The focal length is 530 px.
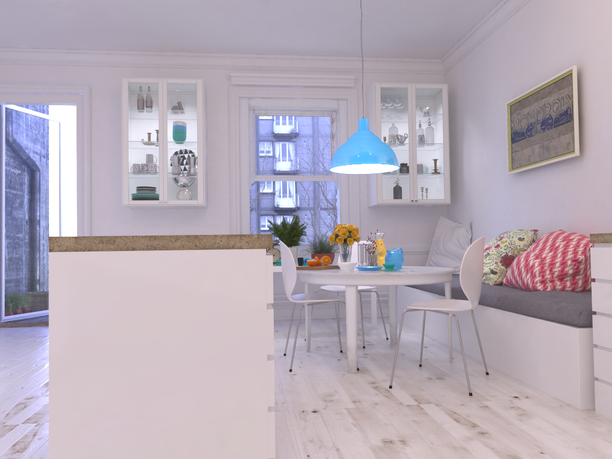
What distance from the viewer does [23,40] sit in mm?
5376

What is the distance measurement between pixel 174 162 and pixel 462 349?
361cm

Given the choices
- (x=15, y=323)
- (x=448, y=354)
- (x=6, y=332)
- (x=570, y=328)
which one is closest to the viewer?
(x=570, y=328)

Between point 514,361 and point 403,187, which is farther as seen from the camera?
point 403,187

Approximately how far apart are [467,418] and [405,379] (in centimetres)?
73

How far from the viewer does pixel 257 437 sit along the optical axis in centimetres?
160

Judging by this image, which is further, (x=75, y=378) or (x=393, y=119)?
(x=393, y=119)

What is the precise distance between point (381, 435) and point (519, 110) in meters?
3.19

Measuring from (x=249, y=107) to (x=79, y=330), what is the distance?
4.72m

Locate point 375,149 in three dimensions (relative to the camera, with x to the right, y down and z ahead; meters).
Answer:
(0.53, -0.60, 4.01)

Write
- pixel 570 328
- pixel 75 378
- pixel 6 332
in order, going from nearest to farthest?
pixel 75 378 < pixel 570 328 < pixel 6 332

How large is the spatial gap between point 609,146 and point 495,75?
5.86 feet

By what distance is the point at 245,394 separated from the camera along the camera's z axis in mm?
1598

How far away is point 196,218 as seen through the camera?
5802 mm

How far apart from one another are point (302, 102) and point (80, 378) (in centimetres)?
489

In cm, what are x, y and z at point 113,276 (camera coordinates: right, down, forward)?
(-57, 14, 156)

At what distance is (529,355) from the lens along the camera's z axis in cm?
299

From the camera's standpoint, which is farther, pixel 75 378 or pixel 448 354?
pixel 448 354

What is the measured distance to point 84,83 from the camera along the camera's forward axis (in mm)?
5711

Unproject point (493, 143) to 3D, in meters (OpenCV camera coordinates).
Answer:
(1.77, -0.81, 4.99)

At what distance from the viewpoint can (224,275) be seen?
5.26 feet

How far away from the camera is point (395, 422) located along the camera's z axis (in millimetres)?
2402

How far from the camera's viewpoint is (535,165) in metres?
4.16
